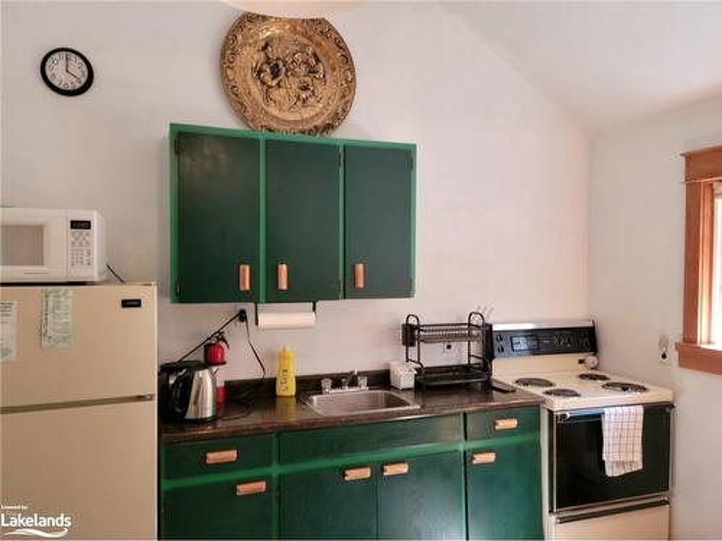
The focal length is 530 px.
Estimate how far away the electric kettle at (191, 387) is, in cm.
216.1
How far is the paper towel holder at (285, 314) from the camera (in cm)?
261.1
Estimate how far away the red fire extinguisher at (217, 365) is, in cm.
247.3
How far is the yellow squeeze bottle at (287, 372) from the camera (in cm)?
259.2
